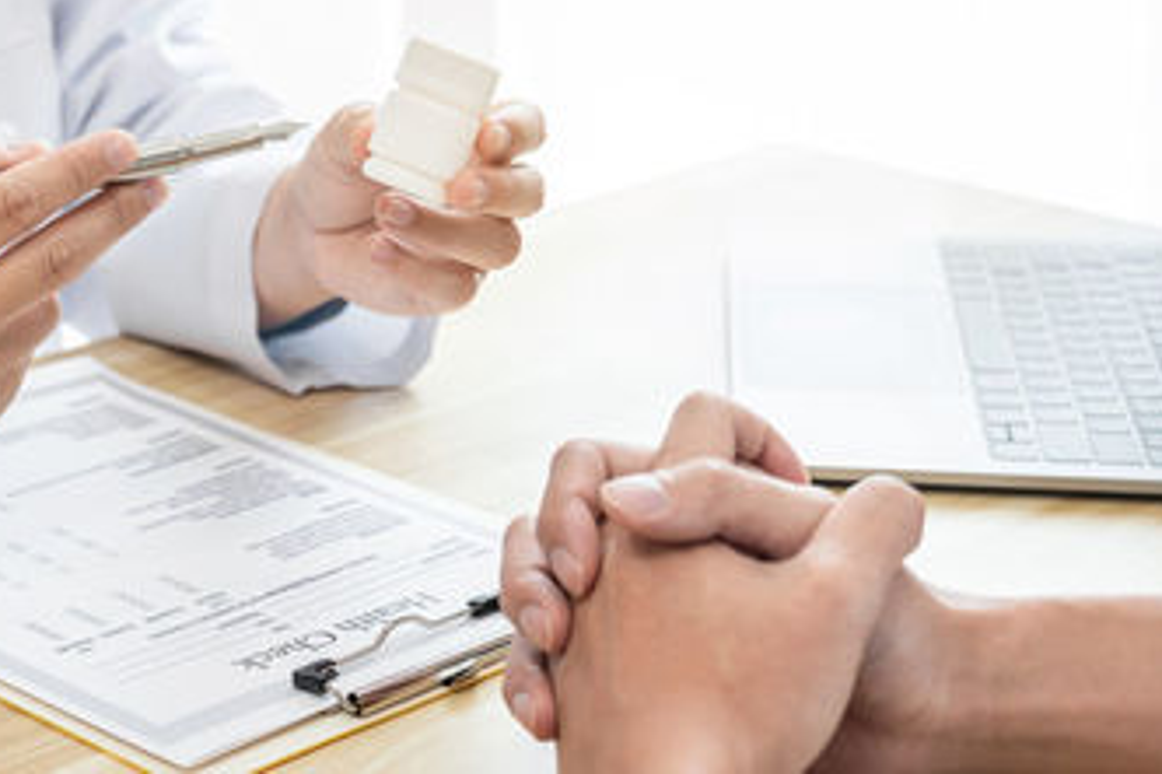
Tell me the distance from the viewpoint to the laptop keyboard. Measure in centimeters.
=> 101.7 cm
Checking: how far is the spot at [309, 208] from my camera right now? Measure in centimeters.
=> 103.0 cm
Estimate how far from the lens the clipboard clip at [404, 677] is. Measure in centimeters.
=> 80.1 cm
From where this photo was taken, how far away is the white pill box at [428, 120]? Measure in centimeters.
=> 85.3 cm
